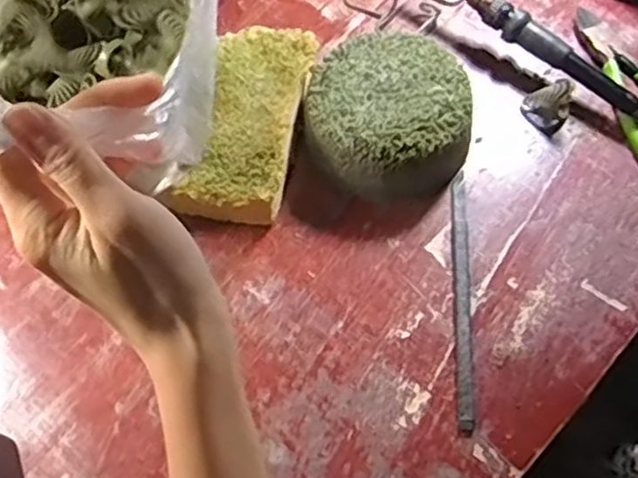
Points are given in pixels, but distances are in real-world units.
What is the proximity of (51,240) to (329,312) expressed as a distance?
0.20 metres

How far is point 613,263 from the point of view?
43.1 centimetres

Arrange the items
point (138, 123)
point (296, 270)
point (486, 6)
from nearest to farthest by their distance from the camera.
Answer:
point (138, 123) → point (296, 270) → point (486, 6)

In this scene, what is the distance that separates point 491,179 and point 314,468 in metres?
0.22

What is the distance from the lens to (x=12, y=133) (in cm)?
23.9

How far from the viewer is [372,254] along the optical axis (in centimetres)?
43.7

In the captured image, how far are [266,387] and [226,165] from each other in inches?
5.26

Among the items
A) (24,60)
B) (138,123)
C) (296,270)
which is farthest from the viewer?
(296,270)

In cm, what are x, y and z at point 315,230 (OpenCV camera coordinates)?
(-0.2, -0.5, 44.6)

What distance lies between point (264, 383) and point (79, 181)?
19.7cm

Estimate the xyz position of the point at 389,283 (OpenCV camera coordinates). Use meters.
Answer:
(0.043, 0.027, 0.429)

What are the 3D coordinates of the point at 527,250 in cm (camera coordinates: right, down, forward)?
(12.9, 0.7, 43.5)

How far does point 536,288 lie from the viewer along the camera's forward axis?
16.72 inches

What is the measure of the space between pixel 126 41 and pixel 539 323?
29.1 centimetres

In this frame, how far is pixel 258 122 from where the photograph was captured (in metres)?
0.43

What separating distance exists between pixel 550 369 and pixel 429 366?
0.07 meters

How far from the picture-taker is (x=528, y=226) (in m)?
0.44

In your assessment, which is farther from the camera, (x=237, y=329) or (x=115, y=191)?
(x=237, y=329)

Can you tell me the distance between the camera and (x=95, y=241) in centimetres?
24.5

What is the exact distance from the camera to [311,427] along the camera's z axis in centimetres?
39.1

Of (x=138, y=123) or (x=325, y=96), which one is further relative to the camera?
(x=325, y=96)

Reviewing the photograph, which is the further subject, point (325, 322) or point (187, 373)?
point (325, 322)

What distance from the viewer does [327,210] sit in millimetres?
450
